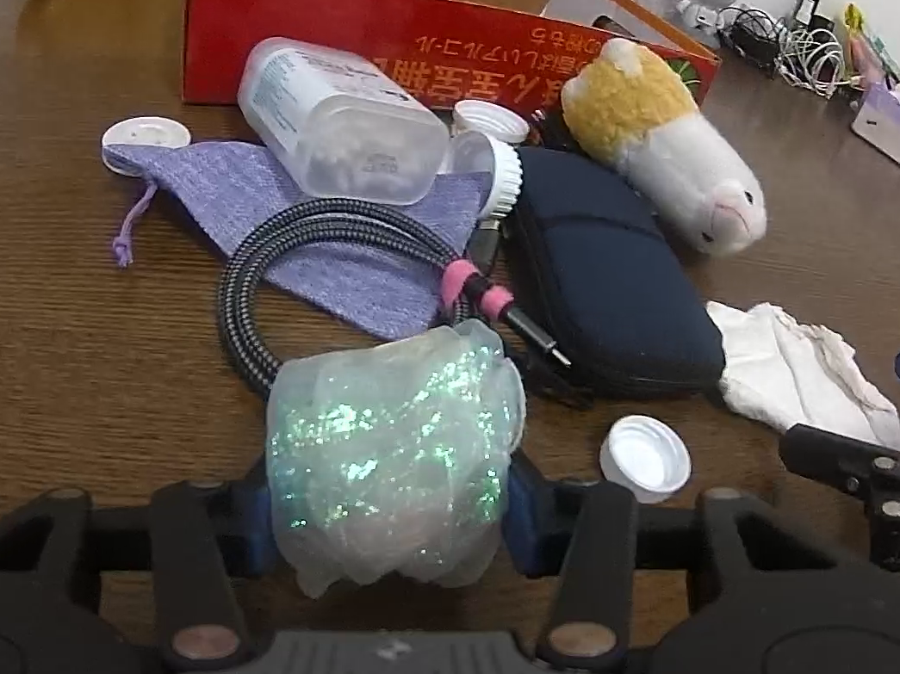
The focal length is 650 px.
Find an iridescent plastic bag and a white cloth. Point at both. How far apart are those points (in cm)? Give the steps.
Iridescent plastic bag: pixel (388, 445), depth ≈ 12.4 cm
White cloth: pixel (790, 372), depth ≈ 23.6 cm
Offset across the image ≈ 16.9 cm
Depth offset = 23.6 − 12.4 = 11.2 cm
Distance = √(offset across the image² + depth offset²) = √(16.9² + 11.2²) = 20.3 cm
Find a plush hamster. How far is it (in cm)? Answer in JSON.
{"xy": [627, 108], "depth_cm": 27.0}
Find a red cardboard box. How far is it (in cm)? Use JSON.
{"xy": [455, 18], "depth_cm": 30.7}
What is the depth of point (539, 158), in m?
0.285
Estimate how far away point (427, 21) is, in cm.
30.6
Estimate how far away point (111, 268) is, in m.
0.213
